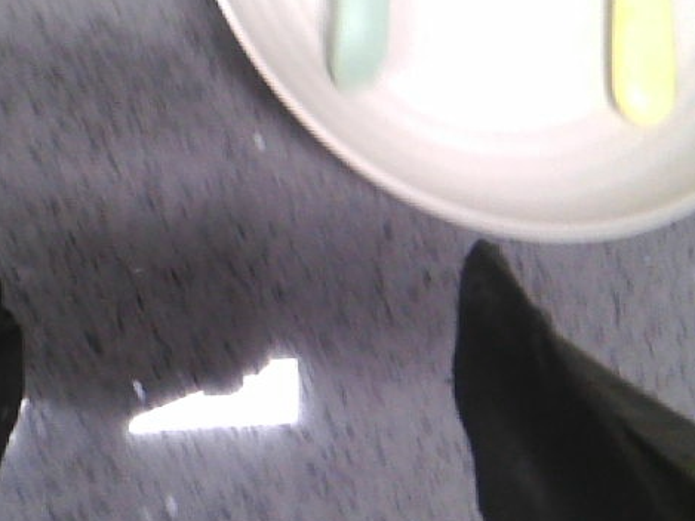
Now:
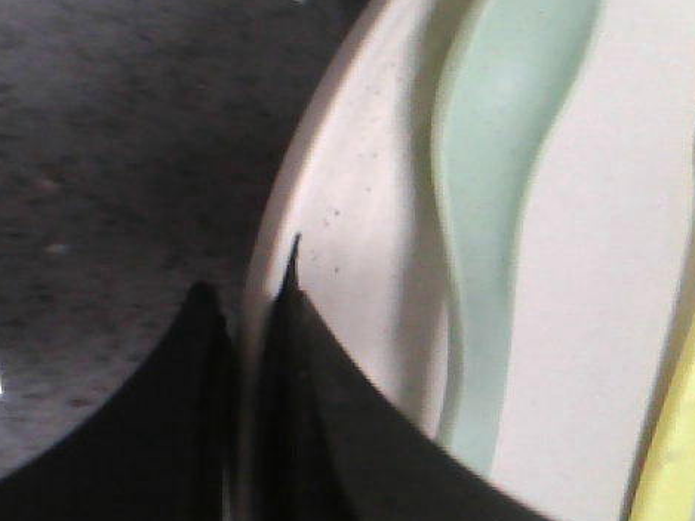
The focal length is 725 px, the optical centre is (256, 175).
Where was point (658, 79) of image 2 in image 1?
out of view
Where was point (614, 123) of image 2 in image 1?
out of view
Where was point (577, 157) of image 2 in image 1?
out of view
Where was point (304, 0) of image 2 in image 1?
out of view
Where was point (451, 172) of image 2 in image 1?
out of view
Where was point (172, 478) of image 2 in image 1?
on the gripper
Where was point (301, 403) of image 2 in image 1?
on the gripper
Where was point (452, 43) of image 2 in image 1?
out of view
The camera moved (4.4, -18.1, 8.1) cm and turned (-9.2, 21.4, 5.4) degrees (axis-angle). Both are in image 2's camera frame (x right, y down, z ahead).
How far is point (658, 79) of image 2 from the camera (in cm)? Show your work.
Same point in image 1: out of view, so can't triangulate
Estimated depth: about 18.2 cm
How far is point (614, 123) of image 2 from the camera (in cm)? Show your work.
Same point in image 1: out of view, so can't triangulate
Estimated depth: about 17.8 cm
